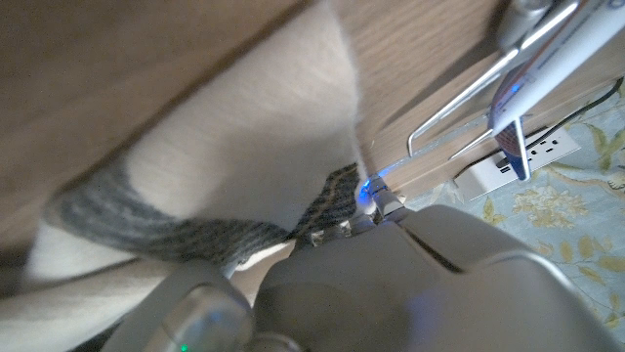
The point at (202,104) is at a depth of 5.1 cm.
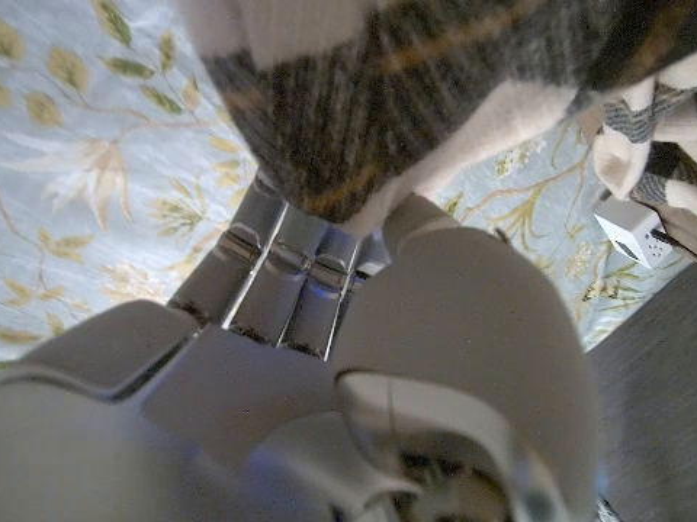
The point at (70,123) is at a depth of 30.8 cm.
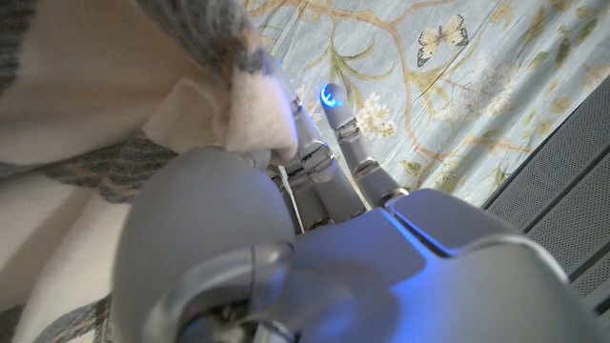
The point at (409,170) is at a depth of 42.3 cm.
